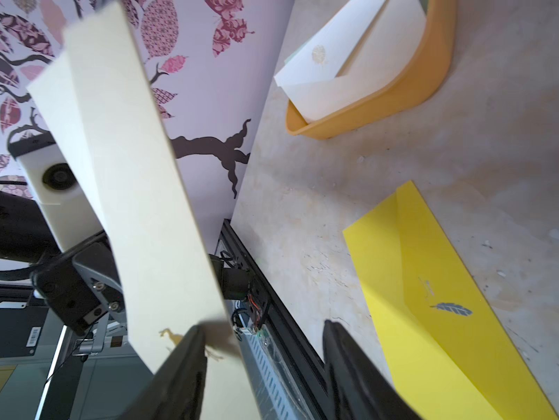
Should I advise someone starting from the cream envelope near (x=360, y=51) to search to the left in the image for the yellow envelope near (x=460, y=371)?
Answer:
no
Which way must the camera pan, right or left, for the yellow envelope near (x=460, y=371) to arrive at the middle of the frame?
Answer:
right
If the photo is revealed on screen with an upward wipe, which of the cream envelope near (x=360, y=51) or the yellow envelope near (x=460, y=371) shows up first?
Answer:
the yellow envelope
